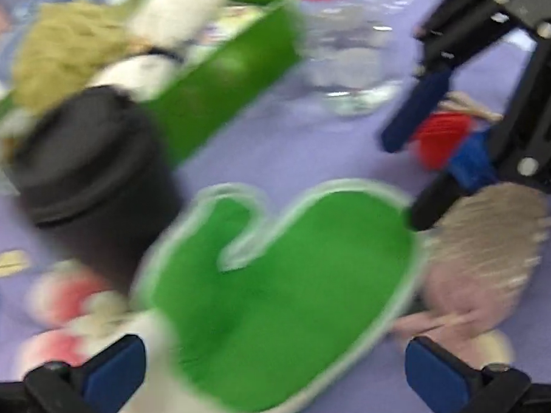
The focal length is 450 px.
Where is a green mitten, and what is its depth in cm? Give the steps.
Location: (264, 308)
Edge pixels: (170, 229), (336, 376)
Apparent size = √((336 - 170)² + (376 - 229)²) = 222 px
Real size ≈ 10.8 cm
Depth = focal length · real size / apparent size = 450 · 10.8 / 222 = 21.9 cm
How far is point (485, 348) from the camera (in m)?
0.189
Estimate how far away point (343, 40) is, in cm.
28.9
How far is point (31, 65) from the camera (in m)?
0.322
